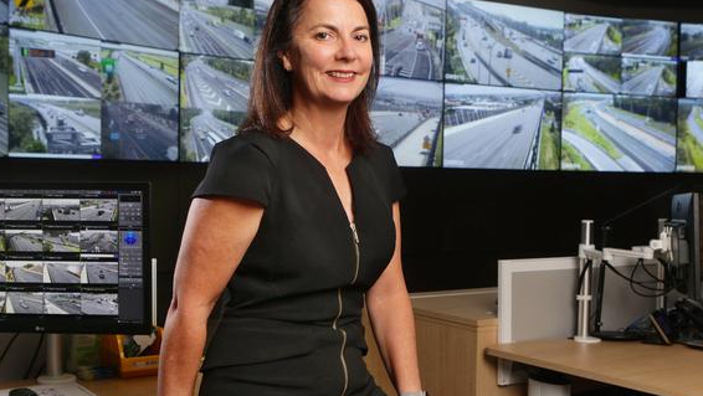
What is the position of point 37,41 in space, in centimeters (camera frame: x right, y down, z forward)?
(-105, -52, 265)

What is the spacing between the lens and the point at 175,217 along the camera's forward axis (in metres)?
3.15

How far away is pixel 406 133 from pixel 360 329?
2464 mm

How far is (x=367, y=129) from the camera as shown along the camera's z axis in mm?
1488

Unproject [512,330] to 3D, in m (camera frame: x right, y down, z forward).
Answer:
(0.51, 0.42, 2.52)

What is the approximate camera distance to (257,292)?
4.08 feet

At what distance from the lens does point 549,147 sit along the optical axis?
169 inches

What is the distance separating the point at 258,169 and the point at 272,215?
75mm

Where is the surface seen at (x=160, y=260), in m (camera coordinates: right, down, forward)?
(-0.75, 0.24, 3.12)

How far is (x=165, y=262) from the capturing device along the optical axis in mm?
3130

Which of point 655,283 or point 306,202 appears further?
point 655,283

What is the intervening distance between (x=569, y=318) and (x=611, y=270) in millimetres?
235

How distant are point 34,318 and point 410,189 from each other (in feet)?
7.45

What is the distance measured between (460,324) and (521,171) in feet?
6.43

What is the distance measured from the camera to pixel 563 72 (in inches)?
172

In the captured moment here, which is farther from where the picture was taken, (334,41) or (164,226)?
(164,226)

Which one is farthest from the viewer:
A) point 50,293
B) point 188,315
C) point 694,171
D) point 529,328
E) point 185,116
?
point 694,171

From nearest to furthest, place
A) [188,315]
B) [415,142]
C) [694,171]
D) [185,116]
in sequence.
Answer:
[188,315] < [185,116] < [415,142] < [694,171]

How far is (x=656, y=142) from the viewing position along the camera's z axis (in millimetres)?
4614

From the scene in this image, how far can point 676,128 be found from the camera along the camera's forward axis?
4.68 meters

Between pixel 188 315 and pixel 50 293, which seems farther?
pixel 50 293

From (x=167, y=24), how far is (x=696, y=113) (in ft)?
10.7

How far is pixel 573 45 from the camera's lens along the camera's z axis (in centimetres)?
440
